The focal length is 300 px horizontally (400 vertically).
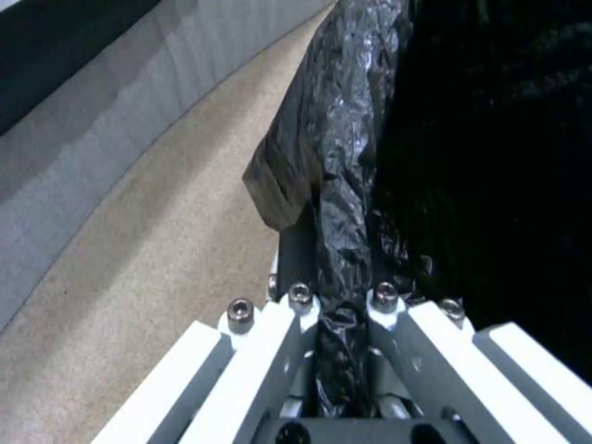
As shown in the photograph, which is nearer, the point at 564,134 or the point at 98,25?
the point at 564,134

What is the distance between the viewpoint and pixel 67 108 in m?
0.388

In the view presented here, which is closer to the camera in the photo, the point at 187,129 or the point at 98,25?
the point at 98,25

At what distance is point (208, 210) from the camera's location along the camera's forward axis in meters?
0.482

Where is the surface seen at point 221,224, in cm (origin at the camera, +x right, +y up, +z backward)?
(-11.7, -0.3, -47.1)

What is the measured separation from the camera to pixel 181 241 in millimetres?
460

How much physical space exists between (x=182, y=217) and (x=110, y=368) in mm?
184

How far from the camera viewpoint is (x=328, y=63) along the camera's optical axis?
4.64 inches

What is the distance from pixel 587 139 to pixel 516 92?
4.3 cm

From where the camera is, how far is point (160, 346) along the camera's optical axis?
0.399m

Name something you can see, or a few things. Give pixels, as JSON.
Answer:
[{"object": "black liner", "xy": [340, 204]}]

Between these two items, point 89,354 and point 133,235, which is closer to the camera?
point 89,354

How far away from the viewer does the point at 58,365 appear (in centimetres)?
38.9

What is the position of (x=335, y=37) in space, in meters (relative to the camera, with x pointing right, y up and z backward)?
(0.016, 0.055, -0.119)

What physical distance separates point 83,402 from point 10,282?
158 mm

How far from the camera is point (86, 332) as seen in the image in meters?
0.406

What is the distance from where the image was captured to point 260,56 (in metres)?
0.626

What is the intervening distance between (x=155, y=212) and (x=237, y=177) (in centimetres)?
13.7
